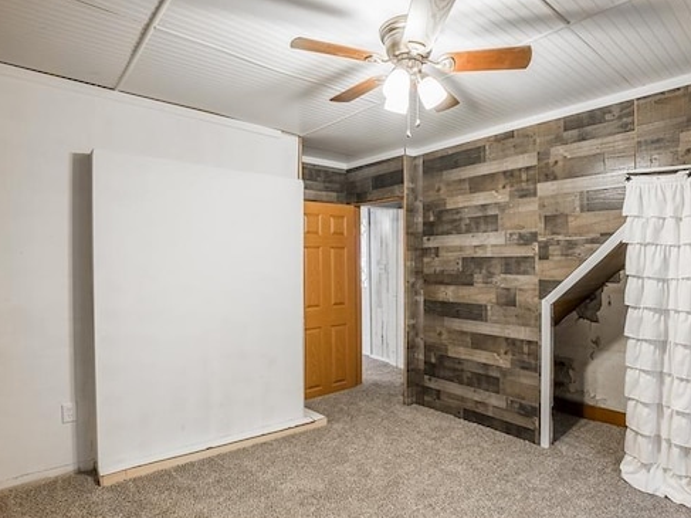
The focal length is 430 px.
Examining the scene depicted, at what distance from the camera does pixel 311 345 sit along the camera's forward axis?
4387mm

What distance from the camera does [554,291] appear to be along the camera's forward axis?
294 centimetres

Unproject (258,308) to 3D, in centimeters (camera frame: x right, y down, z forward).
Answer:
(-66, 38, 342)

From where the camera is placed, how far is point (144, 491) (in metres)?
2.60

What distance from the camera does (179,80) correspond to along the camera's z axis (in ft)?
8.98

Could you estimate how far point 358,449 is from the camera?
3.08m

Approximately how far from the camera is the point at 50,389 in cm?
275

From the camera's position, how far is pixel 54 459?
2.77 metres

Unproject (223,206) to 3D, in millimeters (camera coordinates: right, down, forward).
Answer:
(-873, -380, 3232)

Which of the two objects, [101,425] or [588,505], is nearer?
[588,505]

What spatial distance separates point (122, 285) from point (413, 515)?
2179mm

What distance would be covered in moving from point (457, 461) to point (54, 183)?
10.1 ft

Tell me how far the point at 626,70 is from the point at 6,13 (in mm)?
3115

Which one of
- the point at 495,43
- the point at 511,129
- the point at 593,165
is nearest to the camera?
the point at 495,43

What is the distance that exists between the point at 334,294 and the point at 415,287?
94 centimetres

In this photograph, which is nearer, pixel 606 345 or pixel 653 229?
pixel 653 229

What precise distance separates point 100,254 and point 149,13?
1.43 meters

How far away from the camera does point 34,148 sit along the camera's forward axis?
2.71 metres

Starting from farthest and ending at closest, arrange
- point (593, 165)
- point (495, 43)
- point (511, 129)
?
point (511, 129), point (593, 165), point (495, 43)

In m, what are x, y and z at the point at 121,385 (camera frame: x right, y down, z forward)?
(-1.39, 0.79, 2.83)

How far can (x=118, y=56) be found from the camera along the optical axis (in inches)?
96.8

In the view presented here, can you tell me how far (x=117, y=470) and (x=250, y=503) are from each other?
36.0 inches

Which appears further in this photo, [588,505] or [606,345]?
[606,345]
